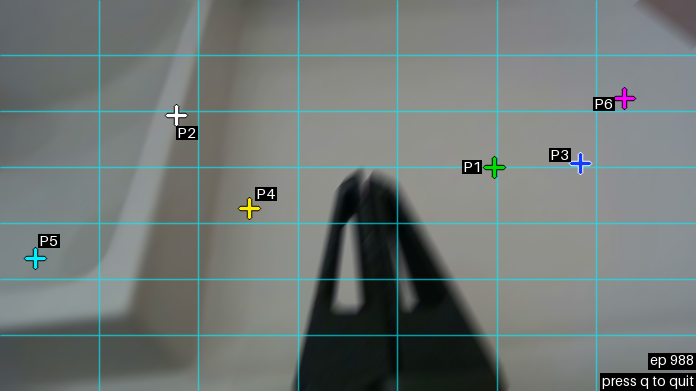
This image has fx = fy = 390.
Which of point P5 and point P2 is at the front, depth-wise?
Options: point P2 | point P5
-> point P2
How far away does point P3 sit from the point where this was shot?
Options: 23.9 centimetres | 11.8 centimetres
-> 23.9 centimetres
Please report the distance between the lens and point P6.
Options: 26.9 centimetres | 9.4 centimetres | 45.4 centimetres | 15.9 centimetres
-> 26.9 centimetres
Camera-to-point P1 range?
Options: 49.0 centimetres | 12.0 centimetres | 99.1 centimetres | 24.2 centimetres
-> 24.2 centimetres
